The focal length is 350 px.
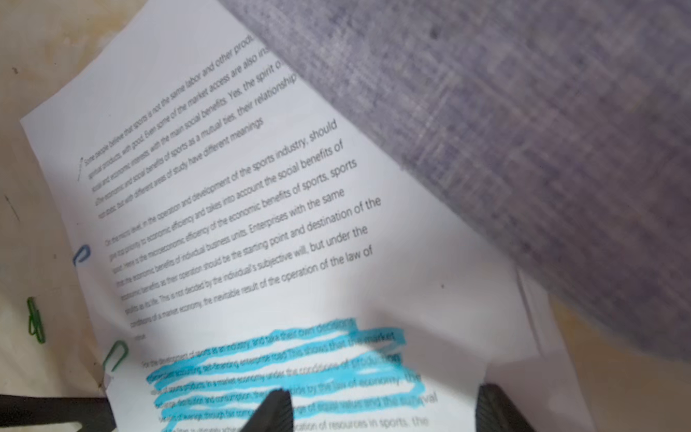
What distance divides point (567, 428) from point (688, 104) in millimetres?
78

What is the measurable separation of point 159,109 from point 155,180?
28 millimetres

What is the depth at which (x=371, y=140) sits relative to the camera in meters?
0.10

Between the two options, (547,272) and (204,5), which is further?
(204,5)

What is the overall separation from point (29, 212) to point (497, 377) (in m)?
0.27

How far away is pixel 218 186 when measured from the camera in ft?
0.47

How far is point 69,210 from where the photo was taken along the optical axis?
0.664 feet

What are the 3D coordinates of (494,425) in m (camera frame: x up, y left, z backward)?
(-0.049, -0.038, -0.083)

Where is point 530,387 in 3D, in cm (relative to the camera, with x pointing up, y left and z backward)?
(-4.4, -5.1, -9.1)

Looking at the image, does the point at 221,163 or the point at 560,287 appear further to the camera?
the point at 221,163

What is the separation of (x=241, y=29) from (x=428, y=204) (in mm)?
88

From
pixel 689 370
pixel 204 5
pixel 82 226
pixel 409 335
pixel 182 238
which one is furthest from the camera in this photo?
pixel 82 226

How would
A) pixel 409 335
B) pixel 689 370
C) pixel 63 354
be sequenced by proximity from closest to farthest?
pixel 689 370
pixel 409 335
pixel 63 354

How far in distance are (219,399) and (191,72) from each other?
128 mm

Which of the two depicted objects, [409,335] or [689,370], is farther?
[409,335]

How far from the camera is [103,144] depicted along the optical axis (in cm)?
18.0

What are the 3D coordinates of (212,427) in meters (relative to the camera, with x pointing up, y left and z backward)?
(-0.089, 0.059, -0.162)

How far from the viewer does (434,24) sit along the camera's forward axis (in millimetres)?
77

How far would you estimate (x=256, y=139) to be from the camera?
129 mm

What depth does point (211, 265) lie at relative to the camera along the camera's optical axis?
0.15 metres

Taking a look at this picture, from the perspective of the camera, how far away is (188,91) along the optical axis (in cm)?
14.5

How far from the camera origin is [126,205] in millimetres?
175

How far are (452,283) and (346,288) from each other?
0.04 metres
